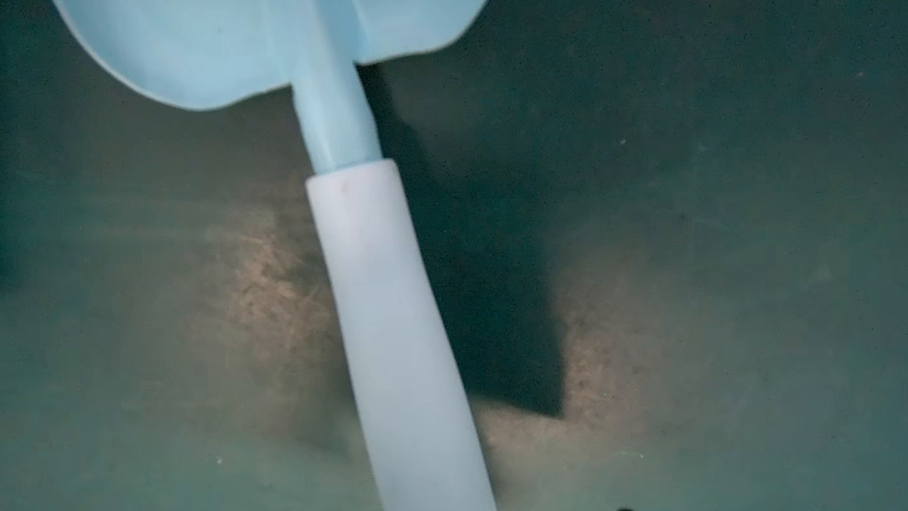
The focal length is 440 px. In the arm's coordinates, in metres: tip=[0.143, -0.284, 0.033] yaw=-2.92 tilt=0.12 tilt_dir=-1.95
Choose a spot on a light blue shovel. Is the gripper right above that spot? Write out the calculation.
Light blue shovel: at (411, 363)
Going straight down, the gripper lands at: (468, 506)
Error right in the picture ~ -0.010 m
Error up in the picture ~ 0.031 m
Picture right, in the arm's axes = (cos(yaw), sin(yaw)) = (cos(-2.92), sin(-2.92)) = (-0.976, -0.220)
Picture up, in the arm's axes = (-sin(yaw), cos(yaw)) = (0.220, -0.976)
Move = error right * picture right + error up * picture up = -0.010 * (-0.976, -0.220) + 0.031 * (0.220, -0.976) = (0.017, -0.028) m
New position = tip + move = (0.143, -0.284) + (0.017, -0.028) = (0.160, -0.312) m
Distance to move = sqrt(0.017**2 + (-0.028)**2) = 0.033 m
Lined up (within 0.02 m)? 0.033 >= 0.02, so no
